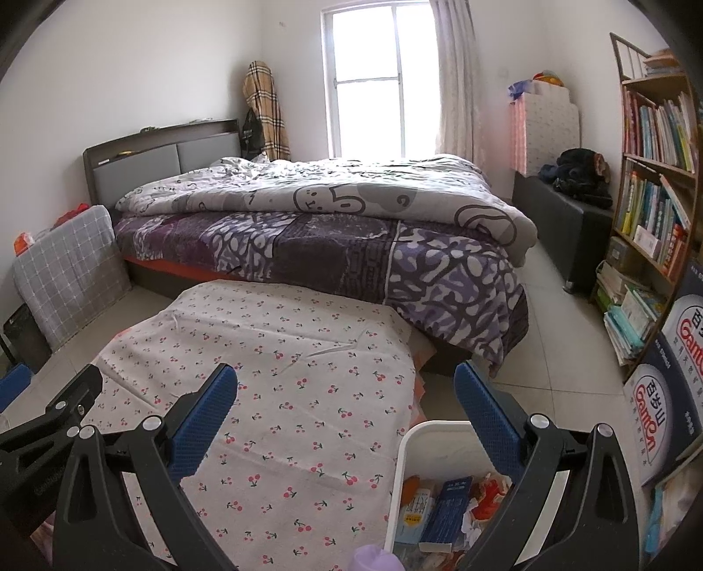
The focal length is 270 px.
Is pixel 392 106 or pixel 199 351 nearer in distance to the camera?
pixel 199 351

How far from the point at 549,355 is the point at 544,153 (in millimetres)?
1520

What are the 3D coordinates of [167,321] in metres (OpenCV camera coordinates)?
(-0.380, 0.064, 0.486)

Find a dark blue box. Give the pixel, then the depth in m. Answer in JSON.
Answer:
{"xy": [446, 505], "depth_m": 0.307}

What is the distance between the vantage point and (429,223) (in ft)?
1.925

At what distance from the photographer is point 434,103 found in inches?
75.70

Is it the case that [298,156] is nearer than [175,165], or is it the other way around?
[175,165]

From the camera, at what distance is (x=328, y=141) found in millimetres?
2436

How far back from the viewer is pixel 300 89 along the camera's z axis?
2.193 metres

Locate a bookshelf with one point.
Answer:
(650, 184)

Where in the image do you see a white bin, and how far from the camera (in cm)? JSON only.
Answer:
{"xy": [410, 444], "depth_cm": 28.6}

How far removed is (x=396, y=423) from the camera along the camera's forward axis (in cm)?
29.5

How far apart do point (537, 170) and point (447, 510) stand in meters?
2.004

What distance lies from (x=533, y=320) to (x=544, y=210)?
0.833m

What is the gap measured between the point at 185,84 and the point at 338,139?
1.614m

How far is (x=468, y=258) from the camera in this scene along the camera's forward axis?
1.542 ft

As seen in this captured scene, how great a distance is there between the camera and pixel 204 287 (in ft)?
1.964

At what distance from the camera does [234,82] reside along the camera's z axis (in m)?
1.906

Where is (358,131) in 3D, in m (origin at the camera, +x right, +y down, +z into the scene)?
(0.122, -1.576, 2.349)

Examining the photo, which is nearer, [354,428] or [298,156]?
[354,428]
